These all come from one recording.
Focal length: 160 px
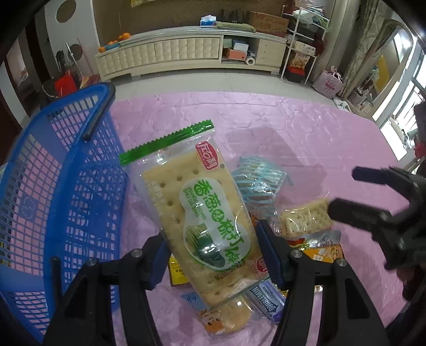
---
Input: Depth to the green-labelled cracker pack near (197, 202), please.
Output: 9.1 cm
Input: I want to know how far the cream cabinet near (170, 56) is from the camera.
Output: 100.6 cm
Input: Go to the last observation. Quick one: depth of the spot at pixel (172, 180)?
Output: 9.0 cm
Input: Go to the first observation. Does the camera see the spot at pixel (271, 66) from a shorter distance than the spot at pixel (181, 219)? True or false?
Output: False
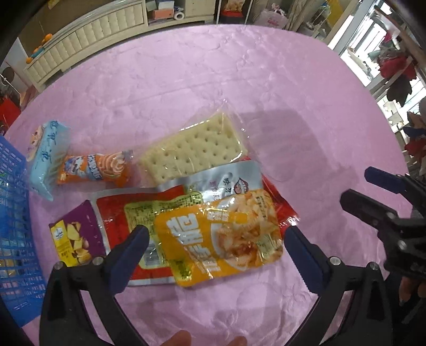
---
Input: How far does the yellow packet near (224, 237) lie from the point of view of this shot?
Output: 11.0 cm
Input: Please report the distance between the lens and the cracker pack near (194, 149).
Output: 11.9 cm
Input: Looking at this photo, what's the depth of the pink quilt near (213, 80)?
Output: 17.0 cm
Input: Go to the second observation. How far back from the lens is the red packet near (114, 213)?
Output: 11.4 cm
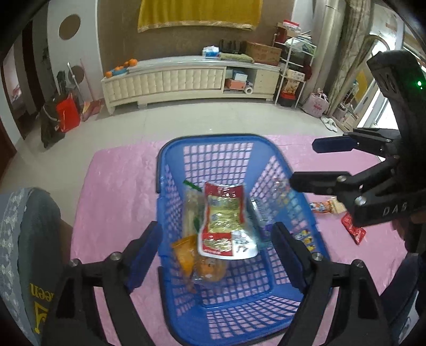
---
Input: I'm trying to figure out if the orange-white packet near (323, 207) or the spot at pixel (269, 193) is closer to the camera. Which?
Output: The spot at pixel (269, 193)
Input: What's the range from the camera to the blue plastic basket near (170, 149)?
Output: 21.6 cm
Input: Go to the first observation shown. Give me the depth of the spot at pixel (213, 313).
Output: 11.0 cm
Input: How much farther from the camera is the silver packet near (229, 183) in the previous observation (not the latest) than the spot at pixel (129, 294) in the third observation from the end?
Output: 7.5 cm
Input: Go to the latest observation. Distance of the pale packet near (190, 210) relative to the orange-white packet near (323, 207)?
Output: 27.8 cm
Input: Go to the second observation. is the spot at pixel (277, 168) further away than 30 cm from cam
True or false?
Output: False
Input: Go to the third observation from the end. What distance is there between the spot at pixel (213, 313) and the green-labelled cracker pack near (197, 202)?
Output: 11.1 cm
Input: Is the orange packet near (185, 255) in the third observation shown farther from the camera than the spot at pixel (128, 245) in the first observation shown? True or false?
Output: True
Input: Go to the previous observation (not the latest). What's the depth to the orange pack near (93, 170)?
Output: 10.8 cm
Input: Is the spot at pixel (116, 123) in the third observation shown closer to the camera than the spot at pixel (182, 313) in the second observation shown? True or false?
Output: False
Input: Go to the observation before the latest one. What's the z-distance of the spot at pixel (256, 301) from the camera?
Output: 11.1 cm
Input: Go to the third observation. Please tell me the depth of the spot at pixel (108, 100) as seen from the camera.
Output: 110.8 cm
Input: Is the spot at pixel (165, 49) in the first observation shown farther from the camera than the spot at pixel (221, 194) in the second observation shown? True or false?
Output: True
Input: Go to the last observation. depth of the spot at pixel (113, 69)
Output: 96.3 cm
